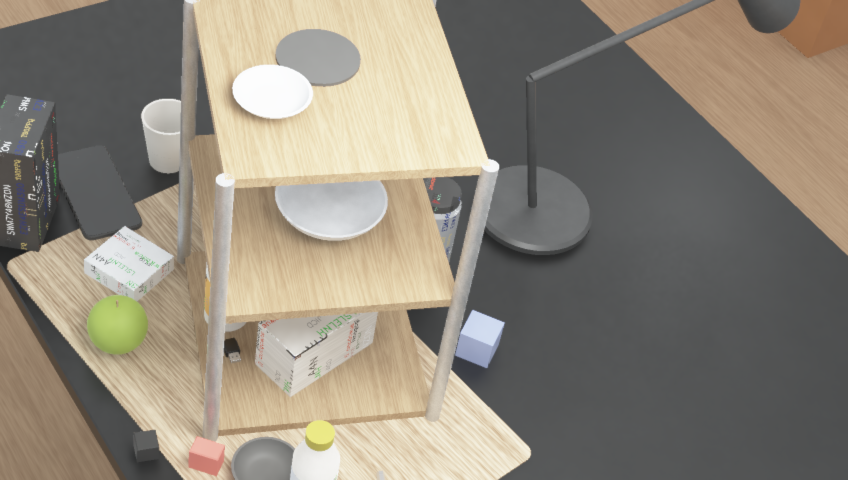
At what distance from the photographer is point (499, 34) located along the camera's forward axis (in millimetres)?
2298

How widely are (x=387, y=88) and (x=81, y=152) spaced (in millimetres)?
609

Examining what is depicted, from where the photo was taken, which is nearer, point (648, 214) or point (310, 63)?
point (310, 63)

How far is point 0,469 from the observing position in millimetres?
2431

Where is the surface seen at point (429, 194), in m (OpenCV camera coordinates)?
(0.007, -0.055, 1.826)

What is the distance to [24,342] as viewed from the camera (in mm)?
2615

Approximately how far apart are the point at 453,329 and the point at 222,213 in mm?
331

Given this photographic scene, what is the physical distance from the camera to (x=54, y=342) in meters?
1.775

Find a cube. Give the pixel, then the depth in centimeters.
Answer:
(479, 339), 181.3 centimeters

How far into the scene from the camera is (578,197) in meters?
2.045

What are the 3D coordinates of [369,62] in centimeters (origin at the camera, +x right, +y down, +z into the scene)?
(-5.7, -18.5, 156.5)

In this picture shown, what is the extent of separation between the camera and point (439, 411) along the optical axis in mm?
1757

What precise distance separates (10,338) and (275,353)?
3.436ft

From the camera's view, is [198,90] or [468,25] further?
[468,25]

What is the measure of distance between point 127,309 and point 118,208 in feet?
0.738

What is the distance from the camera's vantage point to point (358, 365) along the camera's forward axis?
179.6 cm

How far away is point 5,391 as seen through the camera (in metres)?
2.538

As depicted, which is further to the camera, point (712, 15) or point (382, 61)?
point (712, 15)
